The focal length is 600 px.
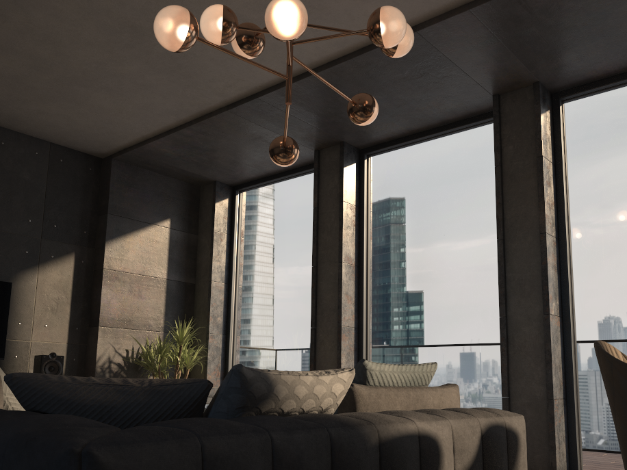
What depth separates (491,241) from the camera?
5.06 meters

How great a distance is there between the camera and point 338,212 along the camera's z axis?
588cm

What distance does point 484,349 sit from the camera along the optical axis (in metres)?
4.90

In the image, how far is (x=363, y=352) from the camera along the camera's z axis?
5645 millimetres

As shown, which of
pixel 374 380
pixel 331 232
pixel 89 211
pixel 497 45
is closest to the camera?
pixel 374 380

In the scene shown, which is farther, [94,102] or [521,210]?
[94,102]

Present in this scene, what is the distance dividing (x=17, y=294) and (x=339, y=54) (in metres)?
3.78

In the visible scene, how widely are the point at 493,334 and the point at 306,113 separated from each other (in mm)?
2464

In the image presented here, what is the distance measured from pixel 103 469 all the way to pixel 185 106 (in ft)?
15.5

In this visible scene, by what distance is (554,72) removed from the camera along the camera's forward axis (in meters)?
4.62

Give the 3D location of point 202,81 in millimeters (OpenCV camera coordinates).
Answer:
(-889, -1232, 4968)

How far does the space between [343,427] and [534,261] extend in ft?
11.0

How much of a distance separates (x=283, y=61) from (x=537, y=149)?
6.66 ft

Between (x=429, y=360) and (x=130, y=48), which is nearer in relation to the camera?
(x=130, y=48)

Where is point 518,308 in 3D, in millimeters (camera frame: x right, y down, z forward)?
(1540, 556, 4509)

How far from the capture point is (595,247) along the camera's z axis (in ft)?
14.8

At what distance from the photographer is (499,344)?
4.82 m

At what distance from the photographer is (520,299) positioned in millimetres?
4512

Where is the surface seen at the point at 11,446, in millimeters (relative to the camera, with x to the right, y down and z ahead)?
(-593, 416, 1162)

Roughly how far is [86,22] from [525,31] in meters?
2.95

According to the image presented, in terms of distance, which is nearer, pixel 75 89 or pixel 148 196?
pixel 75 89

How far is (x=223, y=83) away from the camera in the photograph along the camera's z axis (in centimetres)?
499

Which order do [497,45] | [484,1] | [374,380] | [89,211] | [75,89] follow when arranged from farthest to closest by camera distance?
[89,211] > [75,89] > [497,45] > [484,1] > [374,380]
